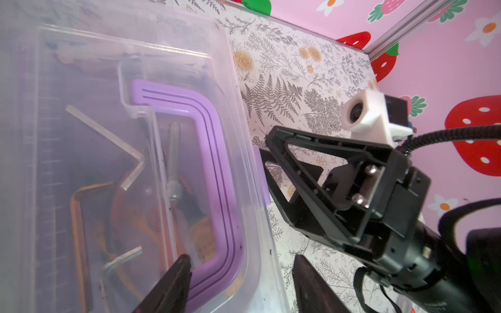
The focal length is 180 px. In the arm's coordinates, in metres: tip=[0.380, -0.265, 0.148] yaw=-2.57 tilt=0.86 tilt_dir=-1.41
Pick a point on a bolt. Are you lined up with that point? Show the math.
Bolt: at (371, 168)
Spot straight below the gripper: (220, 255)
Error right in the image ≈ 0.079 m
Error up in the image ≈ 0.051 m
Image right, in the arm's axes = (cos(yaw), sin(yaw)) = (cos(-2.57), sin(-2.57)) = (-0.841, -0.541)
Image up, in the arm's axes = (-sin(yaw), cos(yaw)) = (0.541, -0.841)
Move = error right × image right + error up × image up = 0.079 × (-0.841, -0.541) + 0.051 × (0.541, -0.841) = (-0.039, -0.086) m
New position = tip + move = (0.380, -0.265) + (-0.039, -0.086) = (0.341, -0.351) m
Length of the move = √((-0.039)² + (-0.086)²) = 0.094 m
Lined up (within 0.02 m)? 0.094 ≥ 0.02, so no
